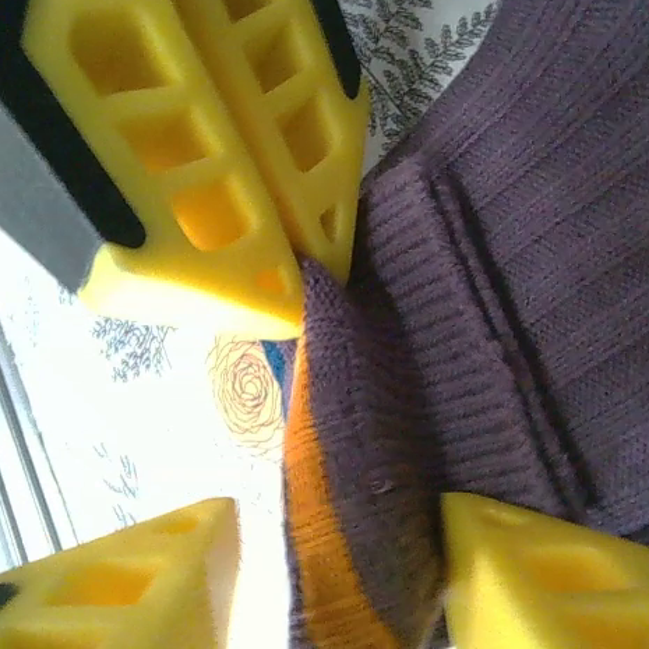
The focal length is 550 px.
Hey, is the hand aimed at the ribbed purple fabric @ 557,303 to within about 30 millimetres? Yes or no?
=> No
